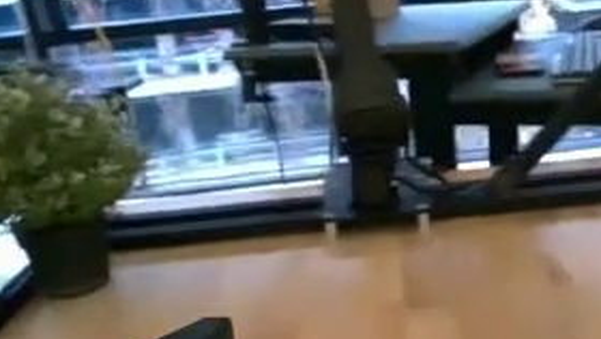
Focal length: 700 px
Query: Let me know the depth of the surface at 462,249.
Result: The surface at 462,249 sits about 72.2 centimeters away.
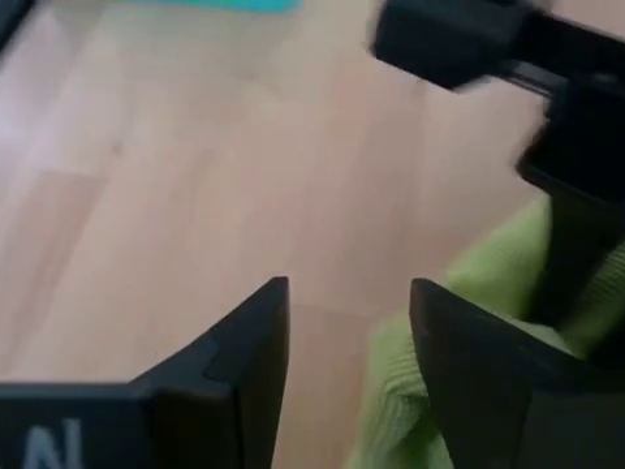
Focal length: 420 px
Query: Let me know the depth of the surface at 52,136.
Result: The surface at 52,136 sits about 21.2 centimeters away.
